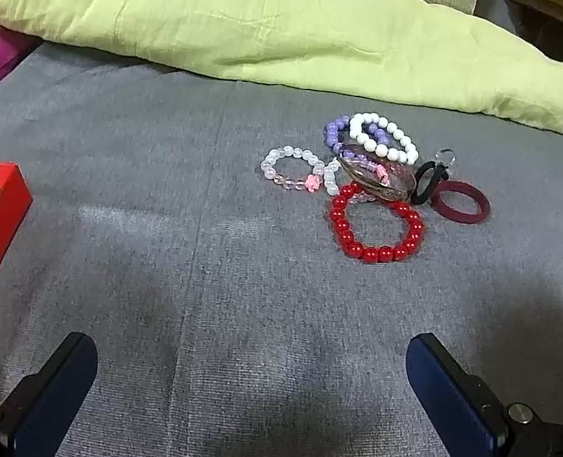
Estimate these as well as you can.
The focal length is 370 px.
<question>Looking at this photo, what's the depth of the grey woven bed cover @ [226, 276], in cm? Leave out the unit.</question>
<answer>19.1</answer>
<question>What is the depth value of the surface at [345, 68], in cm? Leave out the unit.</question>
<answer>37.0</answer>
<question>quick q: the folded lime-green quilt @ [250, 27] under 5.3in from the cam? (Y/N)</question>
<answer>N</answer>
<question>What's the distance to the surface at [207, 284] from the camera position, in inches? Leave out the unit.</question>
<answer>7.3</answer>
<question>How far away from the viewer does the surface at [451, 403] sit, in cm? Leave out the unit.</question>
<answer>8.0</answer>
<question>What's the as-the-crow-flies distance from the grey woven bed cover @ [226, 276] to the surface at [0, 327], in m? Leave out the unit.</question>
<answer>0.129</answer>
